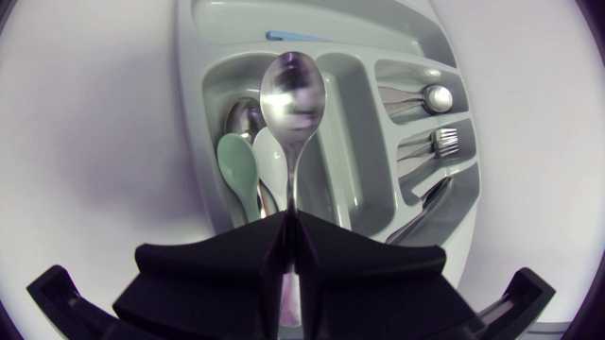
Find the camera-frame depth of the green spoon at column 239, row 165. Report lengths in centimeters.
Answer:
12.7
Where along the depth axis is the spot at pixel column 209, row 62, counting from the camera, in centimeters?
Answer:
9.8
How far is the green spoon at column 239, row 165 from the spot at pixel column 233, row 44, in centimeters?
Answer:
7.1
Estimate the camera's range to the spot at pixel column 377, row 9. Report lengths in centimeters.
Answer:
18.8
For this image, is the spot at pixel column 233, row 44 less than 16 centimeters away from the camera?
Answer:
Yes.
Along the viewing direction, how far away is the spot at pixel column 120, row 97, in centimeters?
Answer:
10.2
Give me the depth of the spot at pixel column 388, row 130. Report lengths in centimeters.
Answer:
14.0
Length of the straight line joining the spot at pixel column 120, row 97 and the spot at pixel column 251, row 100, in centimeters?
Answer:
9.0
